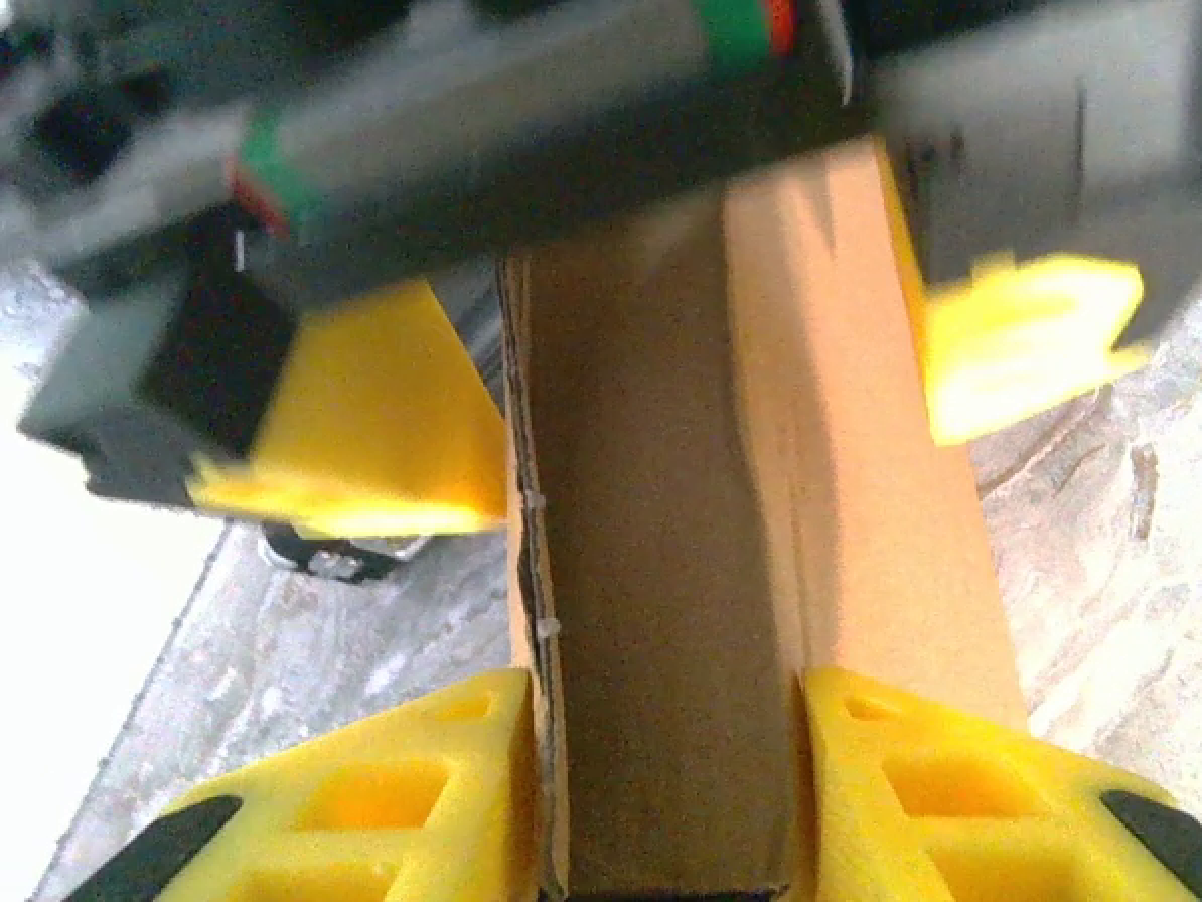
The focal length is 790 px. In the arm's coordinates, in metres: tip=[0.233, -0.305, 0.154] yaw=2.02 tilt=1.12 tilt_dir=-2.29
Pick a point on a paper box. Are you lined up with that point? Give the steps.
Paper box: at (745, 540)
Spot straight below the gripper: (665, 717)
Offset right in the image ≈ 0.014 m
Offset up in the image ≈ 0.018 m
Image right, in the arm's axes = (cos(yaw), sin(yaw)) = (cos(2.02), sin(2.02)) = (-0.434, 0.901)
Image up, in the arm's axes = (-sin(yaw), cos(yaw)) = (-0.901, -0.434)
Move = offset right * image right + offset up * image up = 0.014 * (-0.434, 0.901) + 0.018 * (-0.901, -0.434) = (-0.022, 0.005) m
New position = tip + move = (0.233, -0.305) + (-0.022, 0.005) = (0.211, -0.300) m
Length of the move = sqrt((-0.022)^2 + 0.005^2) = 0.023 m
Lined up (within 0.02 m)? 0.023 >= 0.02, so no
